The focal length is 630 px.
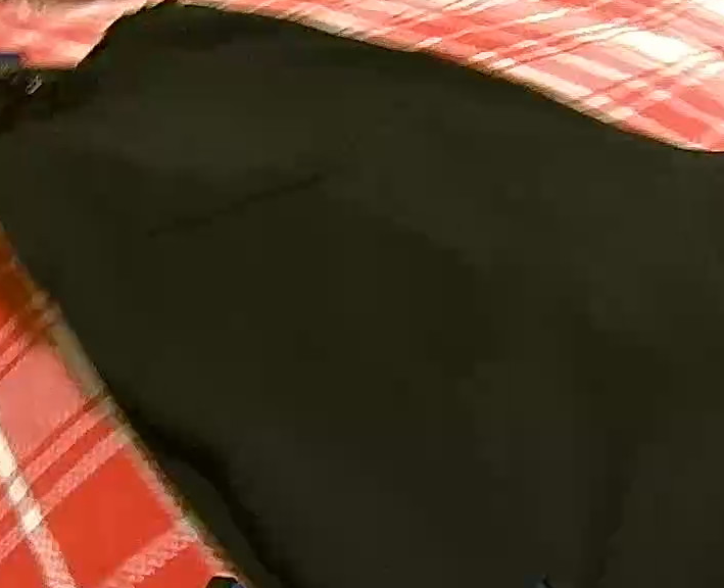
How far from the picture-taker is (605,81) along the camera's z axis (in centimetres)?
28.7

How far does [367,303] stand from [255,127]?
0.322ft

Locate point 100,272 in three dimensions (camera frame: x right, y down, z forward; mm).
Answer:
(-78, -9, 179)

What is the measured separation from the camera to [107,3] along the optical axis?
529mm

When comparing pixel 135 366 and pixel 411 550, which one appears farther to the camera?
pixel 135 366

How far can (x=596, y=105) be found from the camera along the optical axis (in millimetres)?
265

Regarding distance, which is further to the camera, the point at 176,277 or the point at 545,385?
the point at 176,277

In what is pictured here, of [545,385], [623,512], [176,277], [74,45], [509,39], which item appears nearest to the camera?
[623,512]

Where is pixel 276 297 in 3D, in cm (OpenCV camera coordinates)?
(-2.2, 0.1, 16.2)

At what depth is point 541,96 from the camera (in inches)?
9.23

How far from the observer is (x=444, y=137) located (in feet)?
0.686

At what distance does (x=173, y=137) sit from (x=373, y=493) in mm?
154

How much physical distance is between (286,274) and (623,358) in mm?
88

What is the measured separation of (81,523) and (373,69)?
19.8 centimetres

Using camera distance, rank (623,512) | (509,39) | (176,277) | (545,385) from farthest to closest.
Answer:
1. (509,39)
2. (176,277)
3. (545,385)
4. (623,512)

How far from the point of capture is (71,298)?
0.570ft

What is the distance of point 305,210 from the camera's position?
0.182m

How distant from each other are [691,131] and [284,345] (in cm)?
21.2

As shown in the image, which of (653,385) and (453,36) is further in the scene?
(453,36)

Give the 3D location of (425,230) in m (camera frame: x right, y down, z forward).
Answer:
(0.017, -0.018, 0.173)

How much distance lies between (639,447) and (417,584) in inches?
2.20

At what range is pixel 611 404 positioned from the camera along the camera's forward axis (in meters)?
0.131

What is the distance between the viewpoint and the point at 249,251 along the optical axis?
17.4 centimetres
